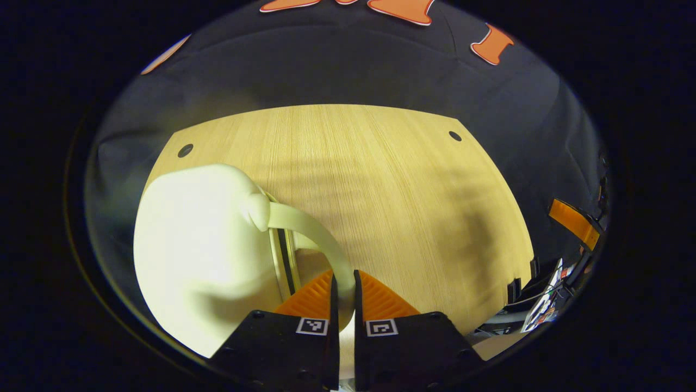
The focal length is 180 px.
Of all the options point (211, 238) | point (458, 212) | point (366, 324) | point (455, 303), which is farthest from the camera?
point (458, 212)

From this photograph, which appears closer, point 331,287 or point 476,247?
point 331,287

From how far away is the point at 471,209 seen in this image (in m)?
0.355

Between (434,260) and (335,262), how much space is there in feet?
0.930

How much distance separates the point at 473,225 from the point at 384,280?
262 mm

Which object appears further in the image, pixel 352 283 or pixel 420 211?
pixel 420 211

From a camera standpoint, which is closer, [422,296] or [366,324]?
[366,324]

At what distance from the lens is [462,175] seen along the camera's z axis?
408 millimetres

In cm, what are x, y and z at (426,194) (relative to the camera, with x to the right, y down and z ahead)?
(18.5, -1.2, 37.9)

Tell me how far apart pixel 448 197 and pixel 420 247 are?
15.7 cm

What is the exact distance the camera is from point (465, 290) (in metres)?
0.268

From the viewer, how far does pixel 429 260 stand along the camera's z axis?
1.022ft

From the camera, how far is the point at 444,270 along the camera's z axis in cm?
29.7

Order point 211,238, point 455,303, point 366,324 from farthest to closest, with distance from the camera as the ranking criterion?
point 455,303 → point 211,238 → point 366,324

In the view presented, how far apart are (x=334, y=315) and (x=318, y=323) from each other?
15 millimetres

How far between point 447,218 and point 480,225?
107 millimetres

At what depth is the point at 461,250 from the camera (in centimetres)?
31.2

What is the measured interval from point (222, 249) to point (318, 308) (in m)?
0.092

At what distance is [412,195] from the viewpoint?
38.2cm

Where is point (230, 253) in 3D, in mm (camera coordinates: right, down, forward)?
(-93, 49, 109)

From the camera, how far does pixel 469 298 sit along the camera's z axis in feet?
0.838

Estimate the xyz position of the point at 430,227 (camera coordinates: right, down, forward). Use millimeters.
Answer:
(181, 71, 343)

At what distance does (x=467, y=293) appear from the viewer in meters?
0.263
